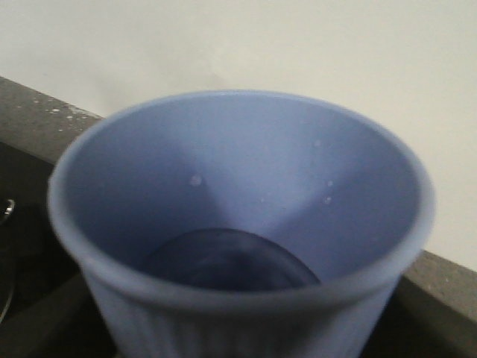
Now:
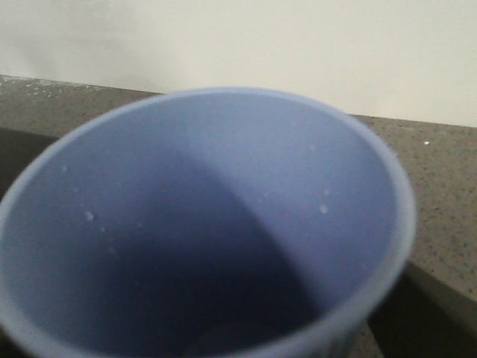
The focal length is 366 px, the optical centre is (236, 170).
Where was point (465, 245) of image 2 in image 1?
out of view
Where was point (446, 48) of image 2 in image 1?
[466, 207]
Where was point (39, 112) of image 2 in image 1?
hidden
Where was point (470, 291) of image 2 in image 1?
out of view
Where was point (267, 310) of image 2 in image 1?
out of view
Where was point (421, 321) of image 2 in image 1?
on the gripper
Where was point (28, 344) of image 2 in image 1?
on the gripper
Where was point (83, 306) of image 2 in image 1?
on the gripper
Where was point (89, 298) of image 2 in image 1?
on the gripper
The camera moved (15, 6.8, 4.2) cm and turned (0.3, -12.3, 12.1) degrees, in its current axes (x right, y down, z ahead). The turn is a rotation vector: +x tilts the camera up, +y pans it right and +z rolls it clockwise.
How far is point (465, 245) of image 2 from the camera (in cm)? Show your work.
Same point in image 1: out of view, so can't triangulate
Estimated depth ≈ 19.6 cm
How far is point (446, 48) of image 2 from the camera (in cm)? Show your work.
Same point in image 1: (466, 207)
Lens distortion: small
Corrected for the turn = (466, 207) rotated by (-0.3, 12.3, -12.1) degrees = (598, 148)
Parallax in x = 598 - 446 = 152 px
Pixels from centre = 598 - 236 = 362 px
Depth = (focal length · move right - pixels from centre · move ahead) / parallax = (366 · 15 - 362 · 4.2) / 152 = (5490 - 1520.4) / 152 = 3969.6 / 152 = 26.1 cm
